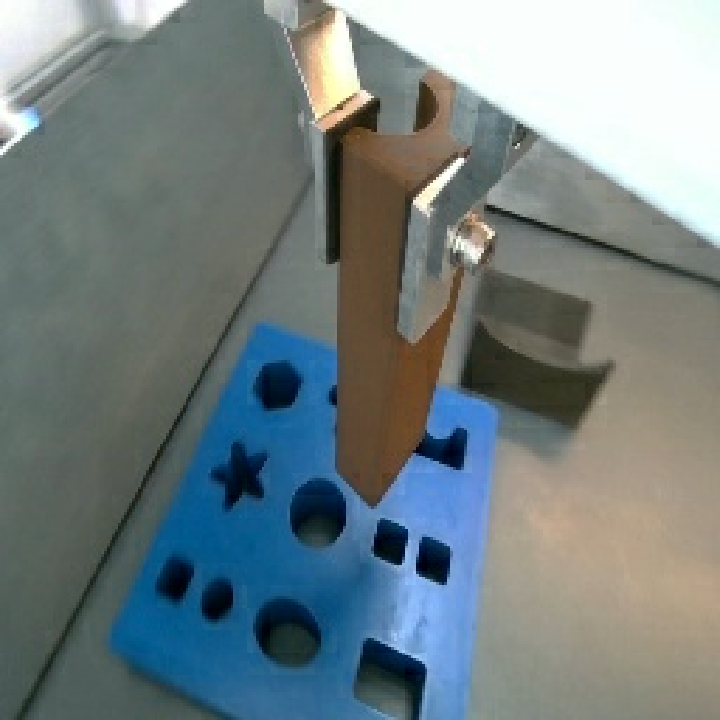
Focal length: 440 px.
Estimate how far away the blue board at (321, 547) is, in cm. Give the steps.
Physical span ≈ 22.3 cm
Opposite edges: (178, 497), (476, 601)
Span in the image = sqrt((476 - 178)^2 + (601 - 497)^2) = 316 px
Depth = focal length * physical span / span in the image = 440 * 22.3 / 316 = 31.1 cm
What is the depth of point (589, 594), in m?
0.355
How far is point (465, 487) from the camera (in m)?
0.344
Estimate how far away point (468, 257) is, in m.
0.113
